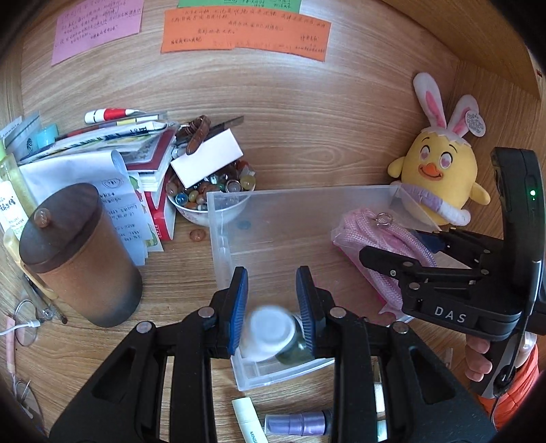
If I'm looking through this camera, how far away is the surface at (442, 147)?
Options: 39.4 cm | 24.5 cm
24.5 cm
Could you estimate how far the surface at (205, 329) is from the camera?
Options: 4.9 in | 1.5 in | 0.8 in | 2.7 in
2.7 in
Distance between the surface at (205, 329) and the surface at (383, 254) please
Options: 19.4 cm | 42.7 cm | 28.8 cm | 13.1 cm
13.1 cm
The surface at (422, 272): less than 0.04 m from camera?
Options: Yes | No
No
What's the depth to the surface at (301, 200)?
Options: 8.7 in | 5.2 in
8.7 in
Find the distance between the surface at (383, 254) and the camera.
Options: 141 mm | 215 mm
141 mm
